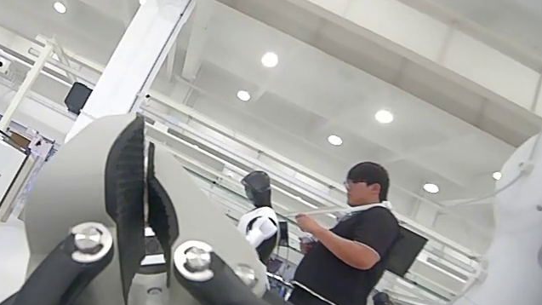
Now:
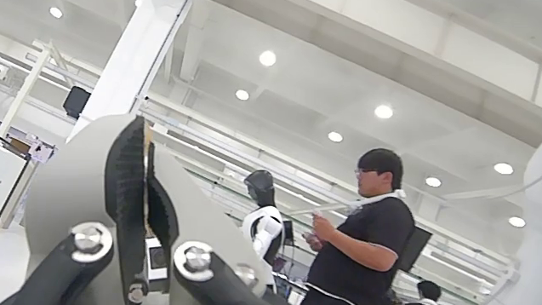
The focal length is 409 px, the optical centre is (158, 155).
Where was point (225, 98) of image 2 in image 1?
[227, 98]
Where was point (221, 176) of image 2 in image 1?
[220, 176]
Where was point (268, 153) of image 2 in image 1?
[267, 155]
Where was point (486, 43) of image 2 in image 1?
[487, 51]
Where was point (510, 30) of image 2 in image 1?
[512, 38]
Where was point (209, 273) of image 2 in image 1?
on the gripper
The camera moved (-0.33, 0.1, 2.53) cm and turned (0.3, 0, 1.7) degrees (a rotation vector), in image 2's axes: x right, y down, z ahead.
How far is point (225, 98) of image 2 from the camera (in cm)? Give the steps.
Same point in image 1: (227, 98)
Lens distortion: small
Without the rotation = (227, 98) rotated by (-0.3, 0, -1.7) degrees = (225, 98)
Disparity in x = 225 - 225 = 0 px, too small to triangulate
Depth ≈ 789.9 cm
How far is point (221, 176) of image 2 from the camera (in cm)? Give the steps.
Same point in image 1: (220, 176)
Lens distortion: small
Without the rotation = (220, 176) rotated by (-0.3, 0, -1.7) degrees = (221, 176)
Disparity in x = 221 - 221 = 0 px, too small to triangulate
Depth ≈ 765.9 cm
